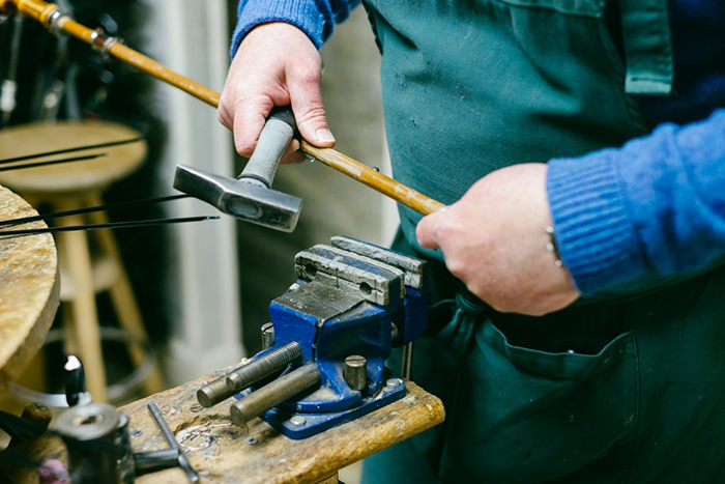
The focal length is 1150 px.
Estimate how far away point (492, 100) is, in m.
0.91
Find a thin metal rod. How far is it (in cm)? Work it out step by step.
Location: (276, 393)
Edge pixels: (231, 417), (318, 369)
Size in the image = √((318 − 231)² + (417 − 369)²) = 99 px
True size ≈ 7.1 cm
Depth = focal length × true size ÷ size in the image = 1150 × 7.1 ÷ 99 = 82.5 cm
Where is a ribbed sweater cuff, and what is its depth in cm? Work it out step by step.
Location: (592, 222)
Edge pixels: (576, 159), (610, 286)
Size in the image = √((610 − 576)² + (286 − 159)²) = 131 px
True size ≈ 8.7 cm
Depth = focal length × true size ÷ size in the image = 1150 × 8.7 ÷ 131 = 76.4 cm
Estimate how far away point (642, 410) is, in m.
0.97
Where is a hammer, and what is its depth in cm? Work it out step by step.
Location: (251, 180)
Edge pixels: (211, 204), (295, 131)
Size in the image = √((295 − 211)² + (204 − 131)²) = 111 px
True size ≈ 8.4 cm
Depth = focal length × true size ÷ size in the image = 1150 × 8.4 ÷ 111 = 87.0 cm
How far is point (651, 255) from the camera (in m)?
0.76
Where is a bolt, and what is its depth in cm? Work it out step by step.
Location: (263, 367)
Edge pixels: (227, 386), (300, 347)
Size in the image = √((300 − 227)² + (386 − 347)²) = 83 px
True size ≈ 6.0 cm
Depth = focal length × true size ÷ size in the image = 1150 × 6.0 ÷ 83 = 83.1 cm
